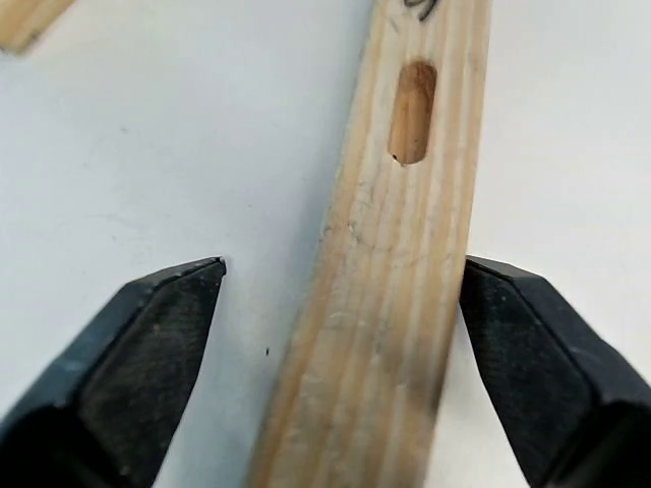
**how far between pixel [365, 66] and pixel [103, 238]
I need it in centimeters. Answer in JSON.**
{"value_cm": 10}

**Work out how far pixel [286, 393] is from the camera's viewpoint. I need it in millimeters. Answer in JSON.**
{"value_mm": 73}

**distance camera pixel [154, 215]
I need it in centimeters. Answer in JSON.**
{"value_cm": 11}

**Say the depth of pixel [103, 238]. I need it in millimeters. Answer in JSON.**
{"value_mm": 105}

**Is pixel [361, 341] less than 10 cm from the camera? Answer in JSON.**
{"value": true}

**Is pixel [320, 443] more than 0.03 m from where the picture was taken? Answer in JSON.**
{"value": true}

